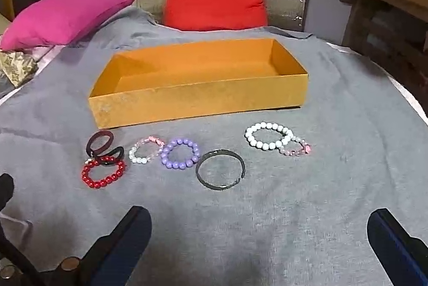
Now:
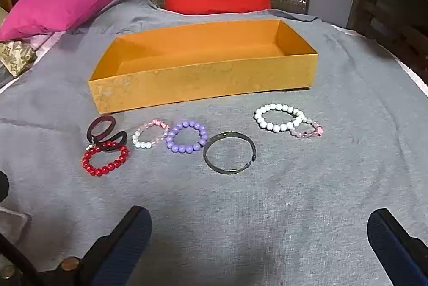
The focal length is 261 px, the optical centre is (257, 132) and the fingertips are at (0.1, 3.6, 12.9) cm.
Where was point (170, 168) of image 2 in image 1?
[164, 183]
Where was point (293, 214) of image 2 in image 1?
[278, 229]
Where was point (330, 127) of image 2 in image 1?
[319, 145]
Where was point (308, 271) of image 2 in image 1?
[293, 282]
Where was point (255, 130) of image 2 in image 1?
[245, 148]
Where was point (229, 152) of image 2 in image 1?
[220, 169]
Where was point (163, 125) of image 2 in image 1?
[158, 142]
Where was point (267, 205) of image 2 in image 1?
[255, 219]
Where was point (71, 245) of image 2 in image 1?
[71, 251]
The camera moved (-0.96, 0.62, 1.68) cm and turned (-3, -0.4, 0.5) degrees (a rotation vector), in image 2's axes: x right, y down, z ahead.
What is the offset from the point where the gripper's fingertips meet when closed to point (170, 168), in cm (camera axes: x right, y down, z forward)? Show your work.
Match in image 1: (164, 183)
Lens distortion: small
Without the rotation = (164, 183) rotated by (3, 0.4, -0.5) degrees = (167, 170)
Parallax in x = 167 - 170 = -3 px, too small to triangulate
Estimated depth ≈ 30.1 cm
Right of the camera ≈ -10.6 cm
Down from the camera ≈ 4.4 cm
Offset = (right, down, depth) - fingertips = (-10.6, 4.4, 30.1) - (0.1, 3.6, 12.9) = (-10.7, 0.8, 17.2) cm
If I closed now, would that point be between the fingertips? no
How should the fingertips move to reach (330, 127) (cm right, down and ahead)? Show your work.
Match in image 1: (319, 145)
Lens distortion: small
Without the rotation = (319, 145) rotated by (3, 0.4, -0.5) degrees = (321, 131)
Parallax in x = 321 - 330 = -9 px, too small to triangulate
Estimated depth ≈ 37.3 cm
Right of the camera ≈ 10.6 cm
Down from the camera ≈ -0.7 cm
Offset = (right, down, depth) - fingertips = (10.6, -0.7, 37.3) - (0.1, 3.6, 12.9) = (10.5, -4.3, 24.4) cm
If I closed now, would that point be between the fingertips? no
